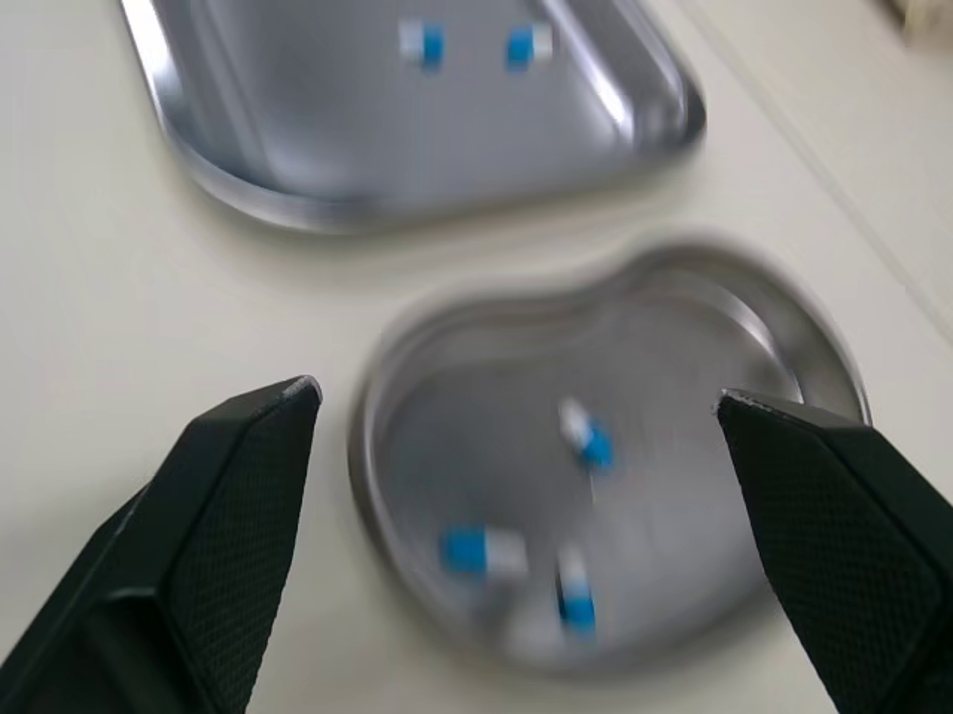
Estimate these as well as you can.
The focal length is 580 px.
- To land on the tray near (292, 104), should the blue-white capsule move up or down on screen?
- up
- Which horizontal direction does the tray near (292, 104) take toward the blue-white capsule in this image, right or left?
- right
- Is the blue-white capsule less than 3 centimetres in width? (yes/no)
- yes
